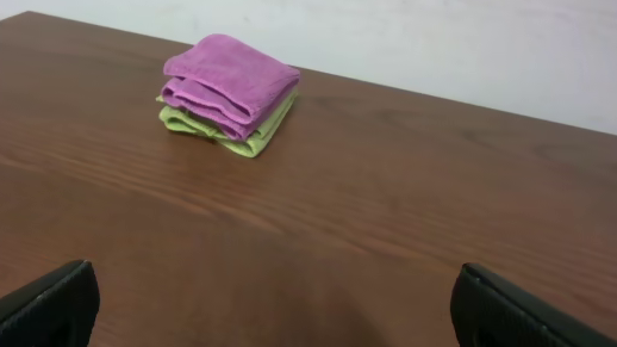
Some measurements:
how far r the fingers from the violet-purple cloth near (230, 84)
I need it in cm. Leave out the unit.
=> 30.6
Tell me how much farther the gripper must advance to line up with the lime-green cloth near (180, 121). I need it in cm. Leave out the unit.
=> 31.6
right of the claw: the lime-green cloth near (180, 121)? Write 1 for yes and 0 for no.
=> 0
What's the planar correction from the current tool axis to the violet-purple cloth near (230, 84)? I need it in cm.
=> left by 4.2, down by 4.2
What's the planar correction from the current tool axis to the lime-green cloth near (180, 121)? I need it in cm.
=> left by 10.0, down by 8.8
